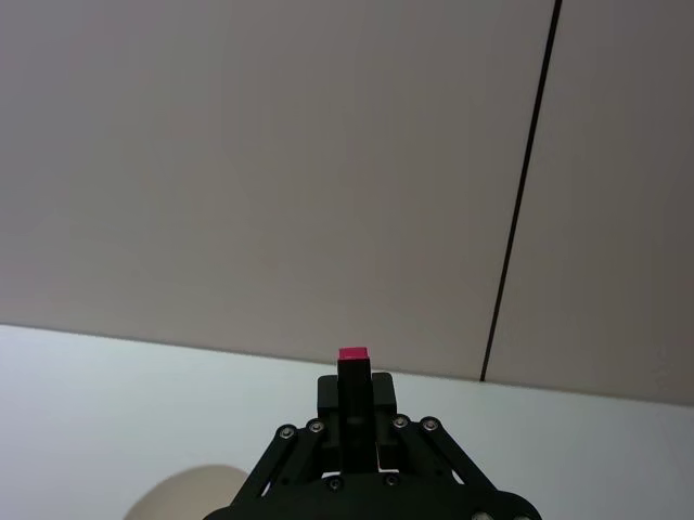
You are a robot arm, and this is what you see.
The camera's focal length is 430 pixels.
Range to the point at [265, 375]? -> 39.7cm, roughly.
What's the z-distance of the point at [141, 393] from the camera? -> Roughly 38.5cm.
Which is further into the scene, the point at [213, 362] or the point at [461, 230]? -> The farther one is the point at [213, 362].
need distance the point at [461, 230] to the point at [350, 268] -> ~9.8cm
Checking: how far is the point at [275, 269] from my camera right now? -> 38.8cm, roughly.
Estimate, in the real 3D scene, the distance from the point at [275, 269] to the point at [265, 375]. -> Close to 10.0cm.
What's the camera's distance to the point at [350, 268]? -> 37.3cm or so.
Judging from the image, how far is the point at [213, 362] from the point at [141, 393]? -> ~6.7cm
